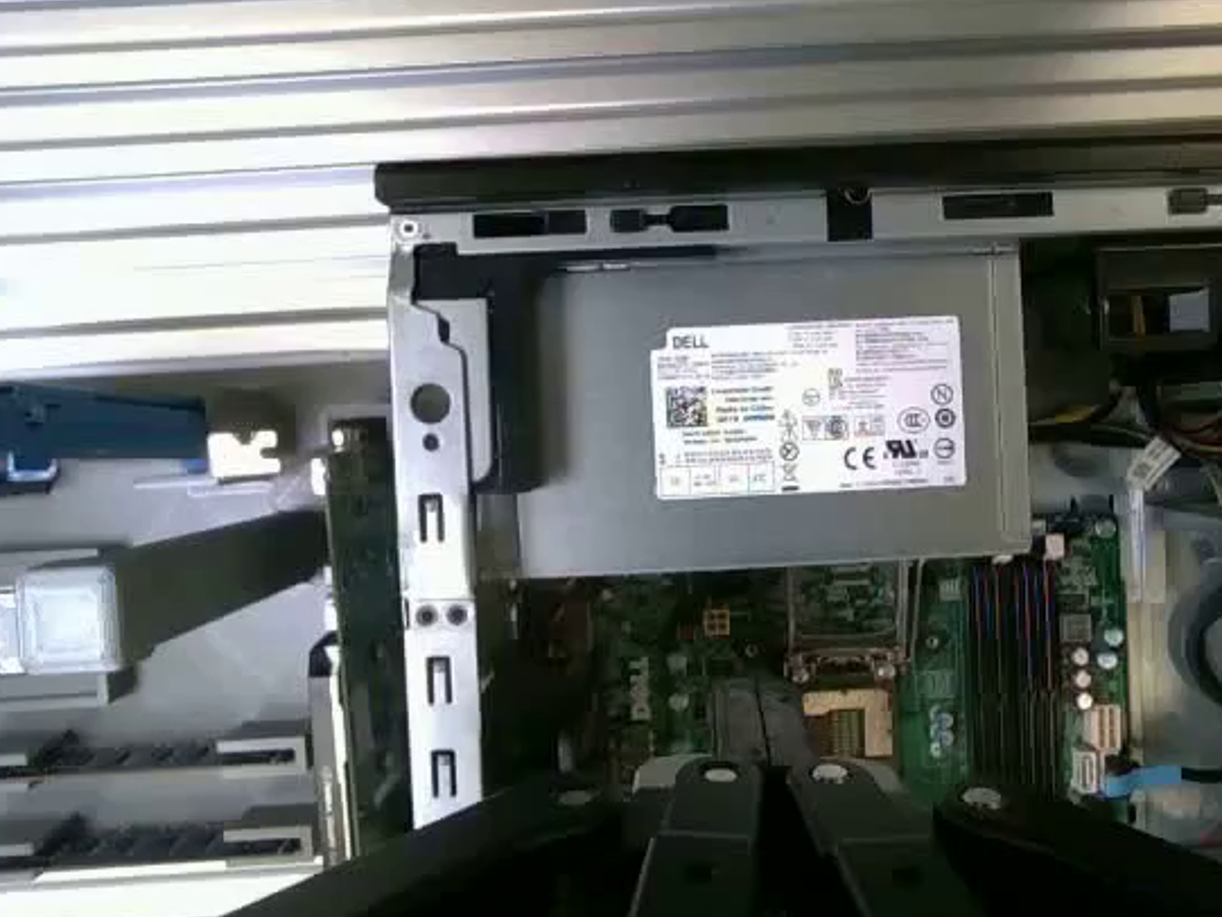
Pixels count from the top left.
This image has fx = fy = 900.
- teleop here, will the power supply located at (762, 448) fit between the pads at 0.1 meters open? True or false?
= true
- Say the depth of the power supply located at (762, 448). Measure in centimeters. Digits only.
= 22.3
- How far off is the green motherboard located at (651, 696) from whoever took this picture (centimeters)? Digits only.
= 36.6
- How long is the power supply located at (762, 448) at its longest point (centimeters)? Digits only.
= 12.1
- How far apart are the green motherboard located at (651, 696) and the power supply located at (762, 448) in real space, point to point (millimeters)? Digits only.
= 180
